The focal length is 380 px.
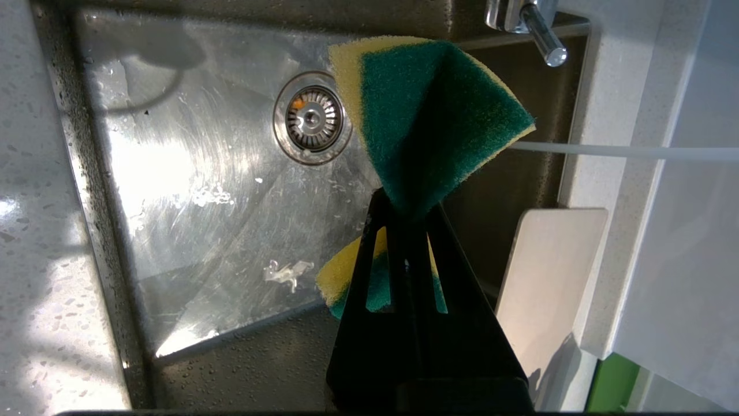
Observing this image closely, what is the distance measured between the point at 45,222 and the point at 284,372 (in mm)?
330

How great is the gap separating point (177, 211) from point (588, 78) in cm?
49.3

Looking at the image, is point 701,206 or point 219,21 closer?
point 219,21

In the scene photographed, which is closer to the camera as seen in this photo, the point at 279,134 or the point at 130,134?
the point at 130,134

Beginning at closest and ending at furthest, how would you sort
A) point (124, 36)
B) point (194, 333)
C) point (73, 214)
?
point (73, 214) → point (124, 36) → point (194, 333)

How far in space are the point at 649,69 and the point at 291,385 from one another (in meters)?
0.630

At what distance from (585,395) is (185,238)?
0.827 meters

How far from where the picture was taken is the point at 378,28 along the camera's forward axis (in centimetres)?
49.1

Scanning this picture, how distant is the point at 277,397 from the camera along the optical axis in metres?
0.405

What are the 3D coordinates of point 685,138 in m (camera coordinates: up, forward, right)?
(0.103, 0.512, 0.429)

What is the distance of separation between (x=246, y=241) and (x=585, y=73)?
0.454 meters

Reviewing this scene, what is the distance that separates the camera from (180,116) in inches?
14.95

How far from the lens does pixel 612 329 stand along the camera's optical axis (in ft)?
2.143

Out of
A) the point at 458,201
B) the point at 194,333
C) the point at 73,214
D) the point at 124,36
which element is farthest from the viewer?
the point at 458,201

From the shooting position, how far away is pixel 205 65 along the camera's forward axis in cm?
38.3

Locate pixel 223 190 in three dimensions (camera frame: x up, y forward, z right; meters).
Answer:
(0.027, 0.427, -0.171)

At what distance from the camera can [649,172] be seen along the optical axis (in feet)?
1.813

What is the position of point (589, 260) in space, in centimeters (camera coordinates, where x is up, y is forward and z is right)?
(-7.0, 56.5, 32.8)

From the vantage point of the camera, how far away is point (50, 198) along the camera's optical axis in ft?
0.549

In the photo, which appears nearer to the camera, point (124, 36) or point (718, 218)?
point (124, 36)

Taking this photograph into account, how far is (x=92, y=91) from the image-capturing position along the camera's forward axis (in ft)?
1.073

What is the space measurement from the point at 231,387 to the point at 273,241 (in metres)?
0.175

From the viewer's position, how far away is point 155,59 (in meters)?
0.354
